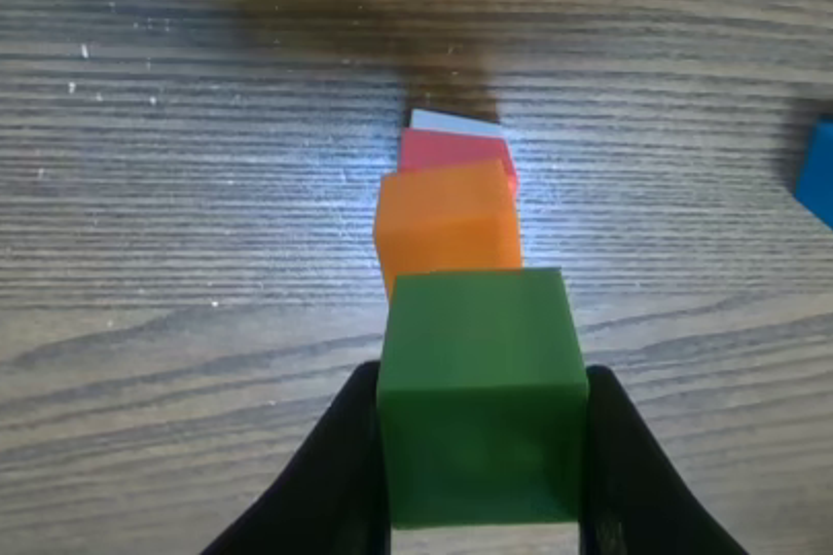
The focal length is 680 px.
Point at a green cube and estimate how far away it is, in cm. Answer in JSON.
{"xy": [484, 373], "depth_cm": 8.6}
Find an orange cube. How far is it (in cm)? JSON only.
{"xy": [447, 218], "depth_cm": 12.2}
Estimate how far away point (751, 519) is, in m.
0.27
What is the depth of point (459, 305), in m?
0.10
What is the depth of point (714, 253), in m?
0.22
